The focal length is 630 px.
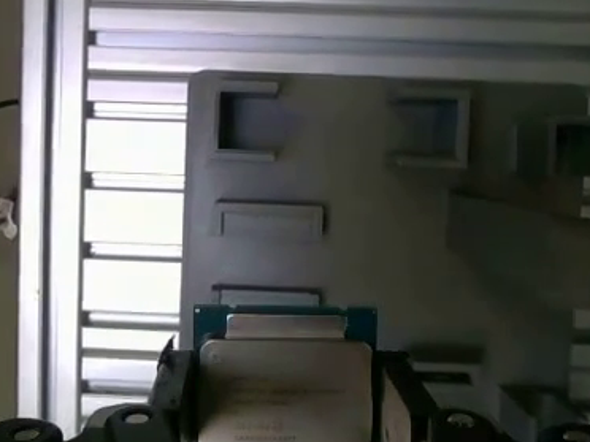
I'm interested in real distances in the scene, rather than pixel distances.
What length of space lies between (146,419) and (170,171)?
0.24 meters

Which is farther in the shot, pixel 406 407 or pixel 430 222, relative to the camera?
pixel 430 222

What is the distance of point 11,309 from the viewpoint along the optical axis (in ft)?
3.76

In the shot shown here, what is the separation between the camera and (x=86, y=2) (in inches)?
13.03

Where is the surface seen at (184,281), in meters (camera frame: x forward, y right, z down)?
(0.346, -0.061, 0.033)

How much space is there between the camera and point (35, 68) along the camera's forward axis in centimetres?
33.1

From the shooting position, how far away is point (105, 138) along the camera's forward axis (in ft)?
1.12

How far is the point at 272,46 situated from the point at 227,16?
3.0cm

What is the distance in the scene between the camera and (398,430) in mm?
138

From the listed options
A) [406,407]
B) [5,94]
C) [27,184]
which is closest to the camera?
[406,407]

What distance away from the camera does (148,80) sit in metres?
0.34

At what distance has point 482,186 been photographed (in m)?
0.35

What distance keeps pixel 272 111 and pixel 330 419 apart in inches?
8.36

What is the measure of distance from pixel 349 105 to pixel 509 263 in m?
0.13

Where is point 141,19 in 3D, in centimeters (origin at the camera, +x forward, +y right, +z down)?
(33.4, -8.4, -11.1)

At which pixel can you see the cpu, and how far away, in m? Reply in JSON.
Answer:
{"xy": [286, 404], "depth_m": 0.156}

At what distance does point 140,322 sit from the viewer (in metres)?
0.35

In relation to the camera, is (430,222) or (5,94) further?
(5,94)
